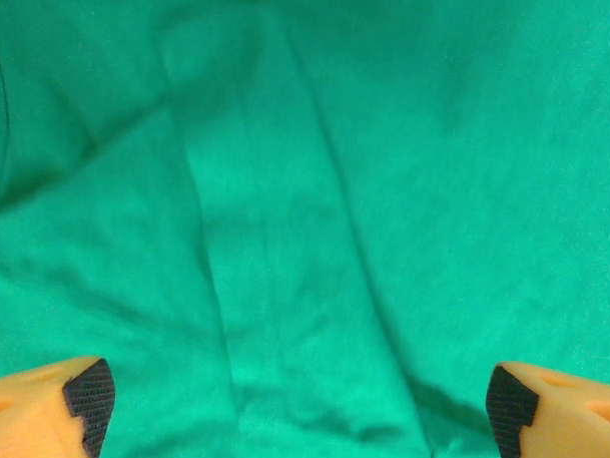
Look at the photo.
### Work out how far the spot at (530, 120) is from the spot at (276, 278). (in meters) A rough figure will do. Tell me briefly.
As the crow flies, the spot at (530, 120) to the spot at (276, 278) is 0.13 m.

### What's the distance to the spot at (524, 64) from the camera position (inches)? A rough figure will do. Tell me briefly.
The camera sees the spot at (524, 64) at a depth of 7 in.

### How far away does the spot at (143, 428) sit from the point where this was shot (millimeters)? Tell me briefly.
Relative to the camera, the spot at (143, 428) sits at a depth of 159 mm.

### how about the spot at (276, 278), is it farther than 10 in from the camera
no

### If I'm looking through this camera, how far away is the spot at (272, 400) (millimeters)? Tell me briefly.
The estimated depth of the spot at (272, 400) from the camera is 171 mm.

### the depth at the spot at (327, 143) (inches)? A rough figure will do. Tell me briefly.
The z-distance from the camera to the spot at (327, 143) is 6 in.

